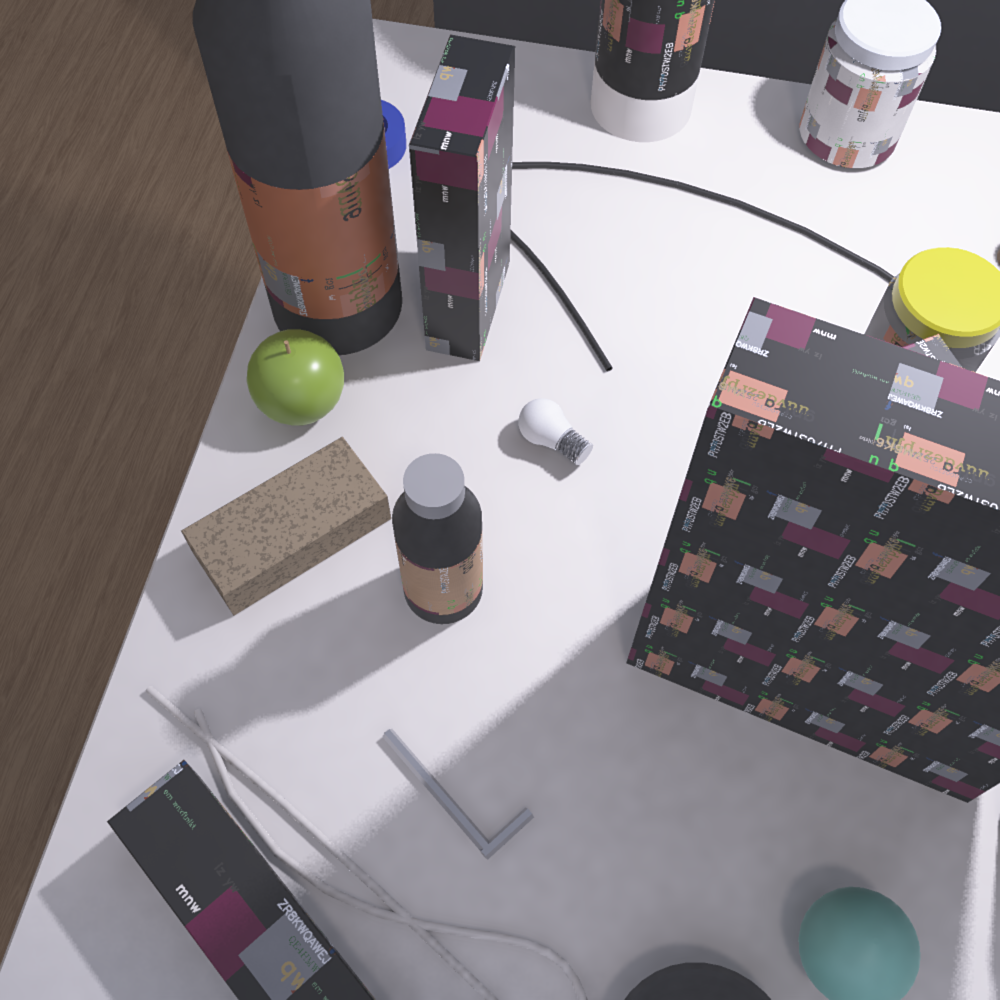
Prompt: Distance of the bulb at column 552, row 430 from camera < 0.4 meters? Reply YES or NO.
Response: NO

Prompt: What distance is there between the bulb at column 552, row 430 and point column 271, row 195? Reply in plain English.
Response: The distance from the bulb at column 552, row 430 to point column 271, row 195 is 0.213 meters.

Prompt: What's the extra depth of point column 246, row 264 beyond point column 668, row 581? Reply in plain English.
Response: Point column 246, row 264 is farther from the camera than point column 668, row 581 by 1.182 meters.

